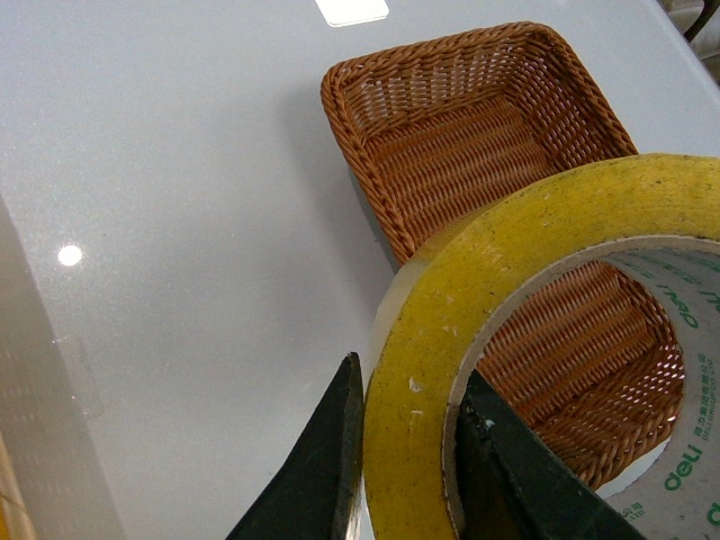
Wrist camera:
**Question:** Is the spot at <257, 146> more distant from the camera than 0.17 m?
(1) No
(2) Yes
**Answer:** 2

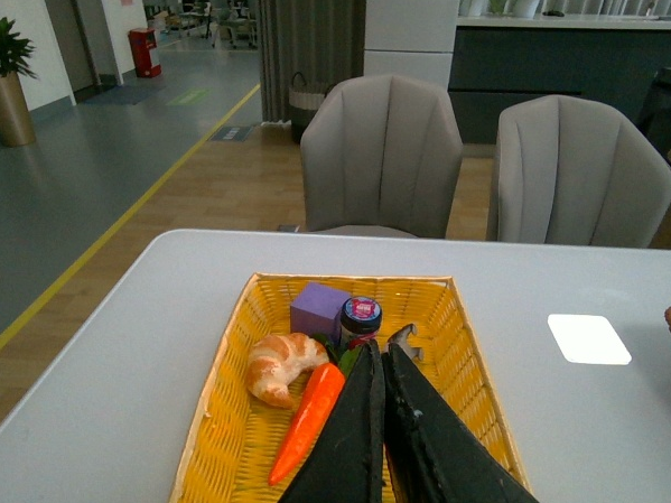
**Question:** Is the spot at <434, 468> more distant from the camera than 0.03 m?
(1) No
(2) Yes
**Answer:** 2

